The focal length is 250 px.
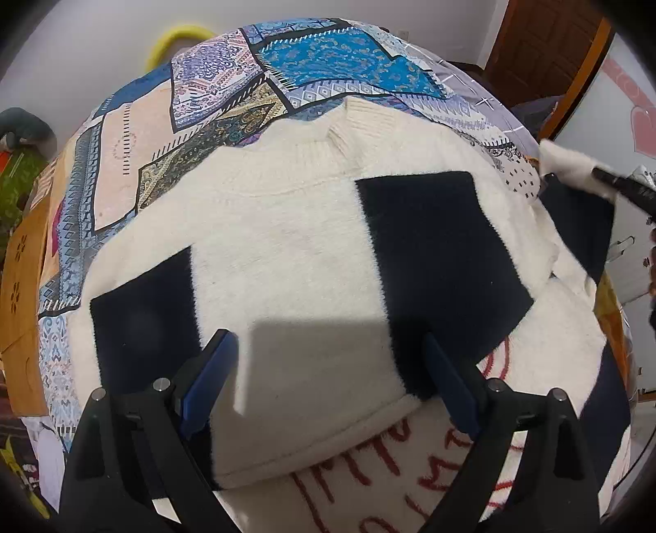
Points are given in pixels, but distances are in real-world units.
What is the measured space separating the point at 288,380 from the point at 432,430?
71 mm

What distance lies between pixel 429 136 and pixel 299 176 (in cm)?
10.9

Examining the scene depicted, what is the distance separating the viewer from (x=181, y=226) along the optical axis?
0.144 metres

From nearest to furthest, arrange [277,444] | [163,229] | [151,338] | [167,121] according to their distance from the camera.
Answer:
[277,444], [151,338], [163,229], [167,121]

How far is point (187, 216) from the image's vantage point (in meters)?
0.146

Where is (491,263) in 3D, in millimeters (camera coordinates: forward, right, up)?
(128, 97, 1)

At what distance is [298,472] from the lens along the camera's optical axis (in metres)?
0.085

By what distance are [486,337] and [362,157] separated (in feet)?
0.431

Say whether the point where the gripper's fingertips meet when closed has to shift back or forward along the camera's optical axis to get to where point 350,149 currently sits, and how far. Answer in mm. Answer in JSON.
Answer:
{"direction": "forward", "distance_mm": 24}

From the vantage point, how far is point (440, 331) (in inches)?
4.35

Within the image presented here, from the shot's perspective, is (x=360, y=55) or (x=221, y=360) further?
(x=360, y=55)

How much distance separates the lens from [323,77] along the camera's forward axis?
246 mm

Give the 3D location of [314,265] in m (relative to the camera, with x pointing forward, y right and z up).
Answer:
(0.120, -0.007, -0.001)

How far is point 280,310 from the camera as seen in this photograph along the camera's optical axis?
4.48 inches

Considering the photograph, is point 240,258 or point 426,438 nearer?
point 426,438

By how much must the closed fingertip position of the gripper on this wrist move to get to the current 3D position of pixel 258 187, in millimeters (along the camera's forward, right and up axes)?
(18, -44, 83)

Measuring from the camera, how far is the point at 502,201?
156 millimetres

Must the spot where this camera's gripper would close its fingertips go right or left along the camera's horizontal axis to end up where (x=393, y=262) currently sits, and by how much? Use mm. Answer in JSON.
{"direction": "right", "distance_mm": 32}

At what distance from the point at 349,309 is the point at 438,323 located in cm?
4.5

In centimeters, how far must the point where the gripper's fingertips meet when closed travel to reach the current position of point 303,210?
6.5

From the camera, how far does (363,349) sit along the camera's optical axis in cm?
10.6

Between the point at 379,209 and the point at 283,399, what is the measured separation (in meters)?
0.104

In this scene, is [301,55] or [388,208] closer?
[388,208]

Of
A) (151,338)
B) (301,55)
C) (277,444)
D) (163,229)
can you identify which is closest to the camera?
(277,444)

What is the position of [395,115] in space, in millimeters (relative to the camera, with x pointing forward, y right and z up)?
(171, 53, 119)

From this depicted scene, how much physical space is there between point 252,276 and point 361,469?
0.348 feet

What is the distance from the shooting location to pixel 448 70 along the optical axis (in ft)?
1.218
